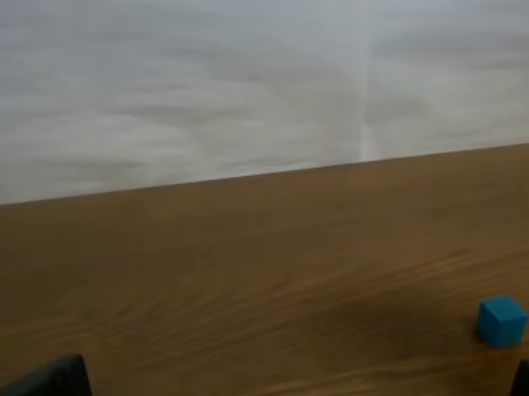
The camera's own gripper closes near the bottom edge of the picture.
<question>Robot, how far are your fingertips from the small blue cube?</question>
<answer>286 millimeters</answer>
